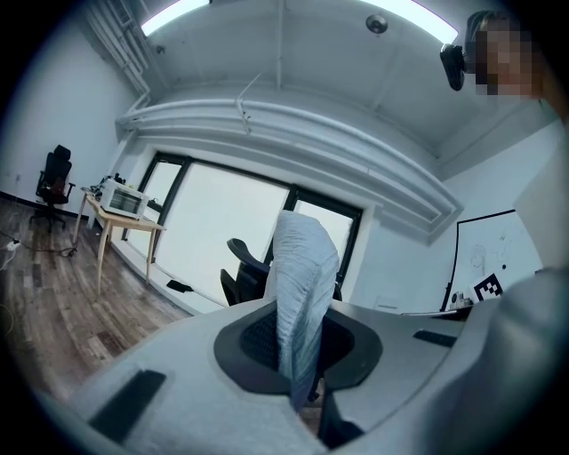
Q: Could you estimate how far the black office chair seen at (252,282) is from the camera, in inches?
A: 9.9 in
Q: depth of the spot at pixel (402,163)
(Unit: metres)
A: 0.852 m
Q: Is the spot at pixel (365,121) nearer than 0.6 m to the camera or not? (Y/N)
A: N
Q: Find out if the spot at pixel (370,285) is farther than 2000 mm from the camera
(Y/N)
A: N
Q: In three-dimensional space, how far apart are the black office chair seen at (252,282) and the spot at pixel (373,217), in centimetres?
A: 144.1 cm
